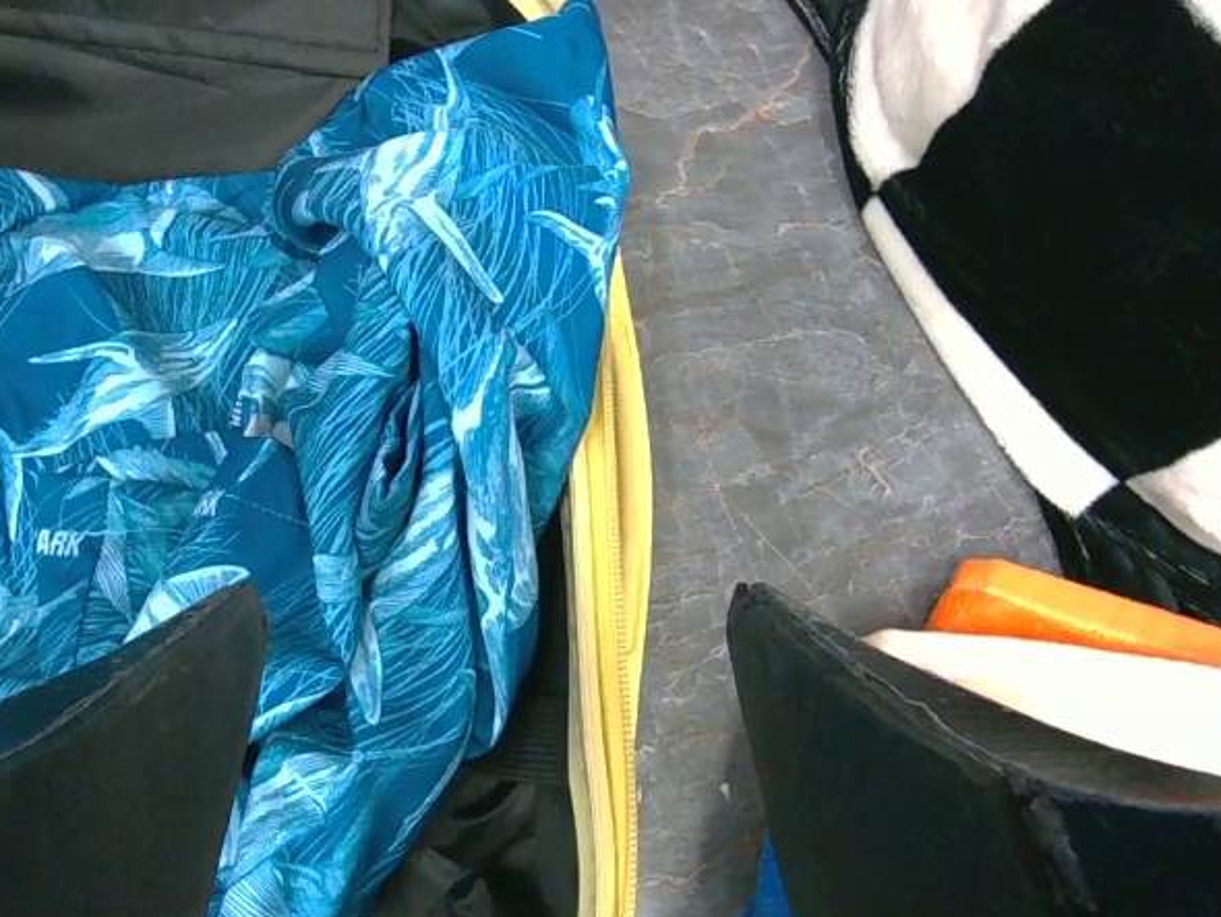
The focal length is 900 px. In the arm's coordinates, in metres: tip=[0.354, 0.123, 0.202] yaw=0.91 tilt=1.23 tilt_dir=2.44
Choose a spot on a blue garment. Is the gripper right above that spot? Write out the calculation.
Blue garment: at (90, 398)
Where the gripper would land: (462, 666)
Gap right in the picture ≈ -0.121 m
Gap up in the picture ≈ 0.097 m
Picture right, in the arm's axes = (cos(yaw), sin(yaw)) = (cos(0.91), sin(0.91)) = (0.614, 0.790)
Picture up, in the arm's axes = (-sin(yaw), cos(yaw)) = (-0.790, 0.614)
Move = gap right × picture right + gap up × picture up = -0.121 × (0.614, 0.790) + 0.097 × (-0.790, 0.614) = (-0.151, -0.036) m
New position = tip + move = (0.354, 0.123) + (-0.151, -0.036) = (0.203, 0.087) m
Distance to move = √((-0.151)² + (-0.036)²) = 0.155 m
Lined up (within 0.02 m)? 0.155 ≥ 0.02, so no
